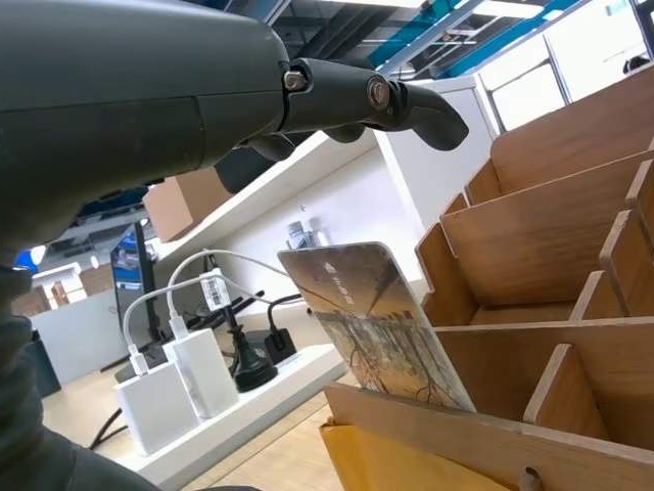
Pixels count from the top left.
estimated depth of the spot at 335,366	393mm
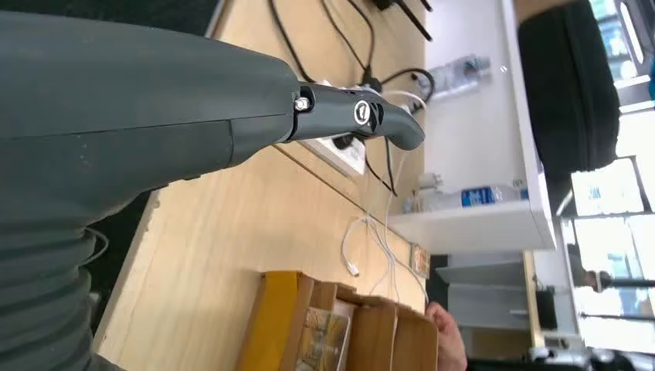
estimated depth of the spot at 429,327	381mm
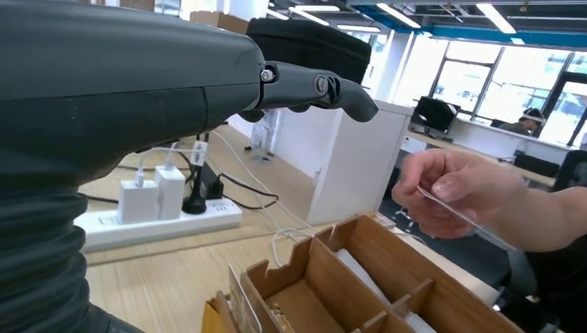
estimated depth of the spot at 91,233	361mm
